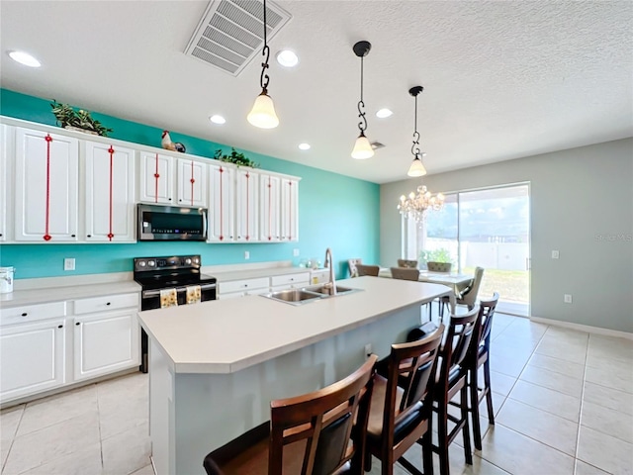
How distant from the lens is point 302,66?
6.98 feet

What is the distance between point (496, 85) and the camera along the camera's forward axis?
94.3 inches

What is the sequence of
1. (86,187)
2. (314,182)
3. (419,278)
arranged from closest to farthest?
(86,187)
(419,278)
(314,182)

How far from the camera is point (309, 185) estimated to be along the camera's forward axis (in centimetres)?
515

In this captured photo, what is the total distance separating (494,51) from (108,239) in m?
3.84

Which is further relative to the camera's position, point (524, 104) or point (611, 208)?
point (611, 208)

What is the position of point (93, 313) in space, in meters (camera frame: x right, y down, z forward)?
(-2.06, 0.70, 2.44)

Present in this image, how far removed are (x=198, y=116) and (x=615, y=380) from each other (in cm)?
510

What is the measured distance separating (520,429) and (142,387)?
3.19 metres

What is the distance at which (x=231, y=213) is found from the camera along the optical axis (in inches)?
145

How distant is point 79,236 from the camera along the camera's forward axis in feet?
8.50

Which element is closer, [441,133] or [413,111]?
[413,111]

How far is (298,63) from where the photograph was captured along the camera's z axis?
6.86ft

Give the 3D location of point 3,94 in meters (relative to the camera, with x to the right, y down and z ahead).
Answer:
(-2.91, -1.33, 2.45)

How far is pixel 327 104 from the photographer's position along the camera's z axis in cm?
275

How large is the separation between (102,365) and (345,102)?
11.4 feet

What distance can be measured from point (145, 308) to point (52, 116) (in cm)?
214

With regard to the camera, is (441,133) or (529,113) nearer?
(529,113)

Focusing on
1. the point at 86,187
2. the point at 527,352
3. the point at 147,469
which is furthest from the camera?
the point at 527,352

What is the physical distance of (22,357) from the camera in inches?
84.5

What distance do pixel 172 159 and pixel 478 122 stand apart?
369cm

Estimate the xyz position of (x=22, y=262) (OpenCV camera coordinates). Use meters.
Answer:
(-2.81, 0.24, 2.52)

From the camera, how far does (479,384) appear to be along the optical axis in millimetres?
2539
